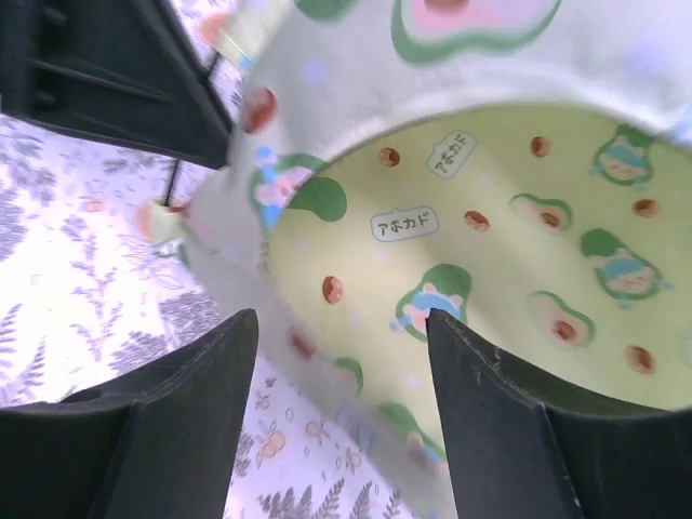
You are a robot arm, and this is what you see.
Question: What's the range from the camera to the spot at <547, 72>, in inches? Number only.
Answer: 4.5

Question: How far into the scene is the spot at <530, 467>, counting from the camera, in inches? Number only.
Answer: 2.7

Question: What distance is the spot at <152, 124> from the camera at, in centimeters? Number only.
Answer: 17.5

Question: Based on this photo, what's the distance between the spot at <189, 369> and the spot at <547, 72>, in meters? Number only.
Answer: 0.118

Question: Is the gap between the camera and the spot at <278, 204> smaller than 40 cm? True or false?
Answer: true

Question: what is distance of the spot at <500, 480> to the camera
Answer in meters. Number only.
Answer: 0.081

